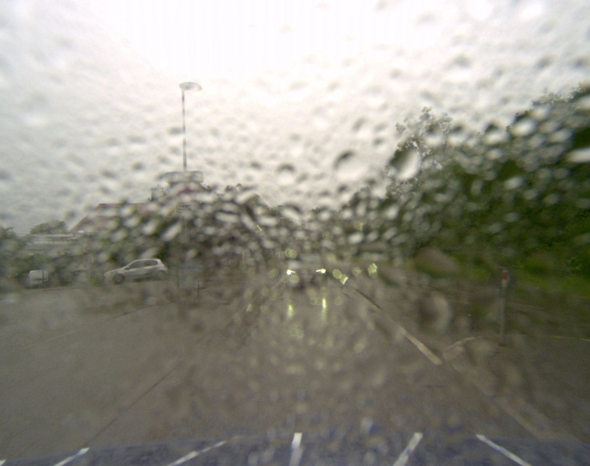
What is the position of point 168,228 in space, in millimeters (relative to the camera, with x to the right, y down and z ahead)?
(-9923, -249, 28169)

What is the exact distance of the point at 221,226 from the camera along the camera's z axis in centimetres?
2814

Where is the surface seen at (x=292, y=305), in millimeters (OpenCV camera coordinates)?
(-83, 2206, 10565)

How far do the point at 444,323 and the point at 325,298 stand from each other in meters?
5.26

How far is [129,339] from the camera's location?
22.3 feet

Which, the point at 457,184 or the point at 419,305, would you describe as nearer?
the point at 419,305

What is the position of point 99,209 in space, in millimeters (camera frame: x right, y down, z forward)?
(-19347, -2205, 35798)

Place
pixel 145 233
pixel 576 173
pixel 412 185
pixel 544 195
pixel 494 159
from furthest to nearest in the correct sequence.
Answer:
pixel 412 185 → pixel 145 233 → pixel 494 159 → pixel 576 173 → pixel 544 195

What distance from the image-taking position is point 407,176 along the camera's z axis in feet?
111

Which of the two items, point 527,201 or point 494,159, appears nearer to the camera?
point 527,201

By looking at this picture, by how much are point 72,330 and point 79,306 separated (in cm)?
430

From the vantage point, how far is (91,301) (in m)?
13.0

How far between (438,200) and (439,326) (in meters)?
18.7

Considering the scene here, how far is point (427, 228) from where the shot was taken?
26531 millimetres

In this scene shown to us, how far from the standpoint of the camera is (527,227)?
14.4 m

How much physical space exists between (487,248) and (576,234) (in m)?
5.34

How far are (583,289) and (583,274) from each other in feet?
7.15

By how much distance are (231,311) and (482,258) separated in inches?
531

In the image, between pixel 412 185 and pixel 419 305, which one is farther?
pixel 412 185

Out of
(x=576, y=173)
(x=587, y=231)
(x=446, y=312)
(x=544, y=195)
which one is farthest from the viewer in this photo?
(x=576, y=173)

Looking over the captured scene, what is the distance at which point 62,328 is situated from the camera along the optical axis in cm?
799

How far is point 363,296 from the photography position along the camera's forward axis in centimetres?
1218

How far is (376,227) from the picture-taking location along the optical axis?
4130 centimetres
